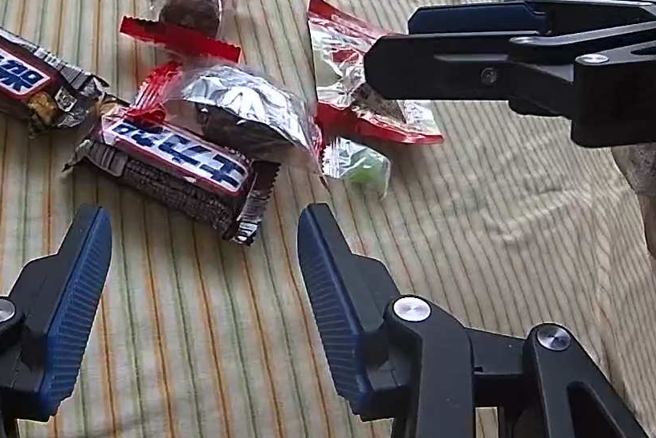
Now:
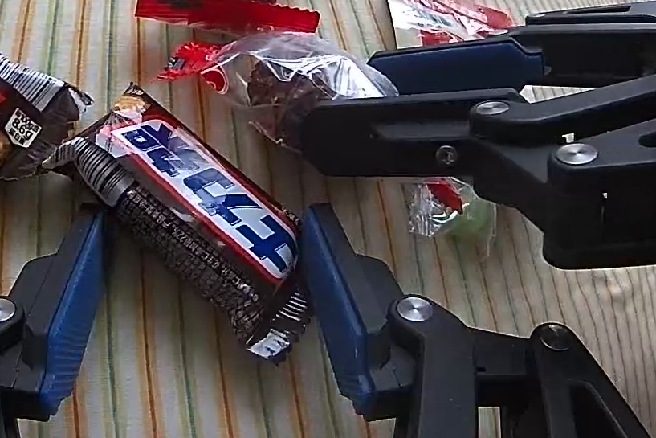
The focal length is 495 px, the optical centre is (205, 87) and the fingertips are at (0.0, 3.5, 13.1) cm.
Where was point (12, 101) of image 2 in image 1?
[59, 81]
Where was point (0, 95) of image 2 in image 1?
[52, 76]
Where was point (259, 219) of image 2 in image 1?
[212, 157]
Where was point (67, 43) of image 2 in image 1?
[87, 52]
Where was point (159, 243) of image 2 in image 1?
[154, 190]
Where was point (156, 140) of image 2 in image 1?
[138, 129]
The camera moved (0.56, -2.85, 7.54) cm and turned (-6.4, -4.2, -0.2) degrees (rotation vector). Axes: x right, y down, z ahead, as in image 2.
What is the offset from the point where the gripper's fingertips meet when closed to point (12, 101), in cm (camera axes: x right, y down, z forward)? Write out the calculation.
Match in image 1: (59, 81)
Lens distortion: small
With the camera's turn undone = (59, 81) rotated by (6.4, 4.2, 0.2) degrees = (97, 26)
Disparity in x = 97 − 12 = 85 px
Pixels from centre = 97 − 205 = -108 px
Depth = (focal length × move right − pixels from centre × move ahead) ÷ disparity = (495 × 0.56 − (-108) × 7.54) ÷ 85 = (277.2 − (-814.32)) ÷ 85 = 1091.52 ÷ 85 = 12.8 cm
Right of the camera ≈ -5.3 cm
Down from the camera ≈ 0.4 cm
From the fingertips = (right, down, depth) − fingertips = (-5.3, 0.4, 12.8) − (0.0, 3.5, 13.1) = (-5.3, -3.1, -0.3) cm
Between the fingers? no
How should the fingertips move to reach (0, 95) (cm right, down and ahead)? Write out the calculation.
Match in image 1: (52, 76)
Lens distortion: small
With the camera's turn undone = (52, 76) rotated by (6.4, 4.2, 0.2) degrees = (90, 21)
Disparity in x = 90 − 0 = 90 px
Pixels from centre = 90 − 205 = -115 px
Depth = (focal length × move right − pixels from centre × move ahead) ÷ disparity = (495 × 0.56 − (-115) × 7.54) ÷ 90 = (277.2 − (-867.1)) ÷ 90 = 1144.3 ÷ 90 = 12.7 cm
Right of the camera ≈ -5.6 cm
Down from the camera ≈ 0.2 cm
From the fingertips = (right, down, depth) − fingertips = (-5.6, 0.2, 12.7) − (0.0, 3.5, 13.1) = (-5.6, -3.3, -0.4) cm
Between the fingers? no
